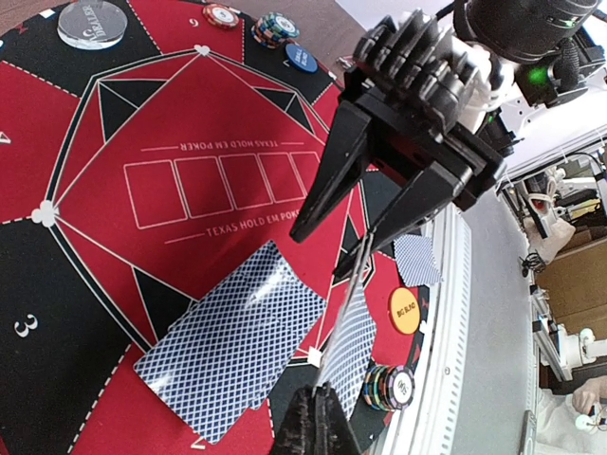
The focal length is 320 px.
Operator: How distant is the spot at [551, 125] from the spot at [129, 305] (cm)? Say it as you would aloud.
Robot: Eighty-seven centimetres.
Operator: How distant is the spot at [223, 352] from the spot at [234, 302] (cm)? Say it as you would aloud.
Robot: Three centimetres.
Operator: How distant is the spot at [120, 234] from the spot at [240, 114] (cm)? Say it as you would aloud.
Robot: Fifteen centimetres.
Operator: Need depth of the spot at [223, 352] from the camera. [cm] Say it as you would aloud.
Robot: Seventeen centimetres.
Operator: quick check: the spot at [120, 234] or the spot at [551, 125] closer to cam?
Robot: The spot at [120, 234].
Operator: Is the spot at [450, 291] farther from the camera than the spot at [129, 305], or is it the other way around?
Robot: The spot at [450, 291].
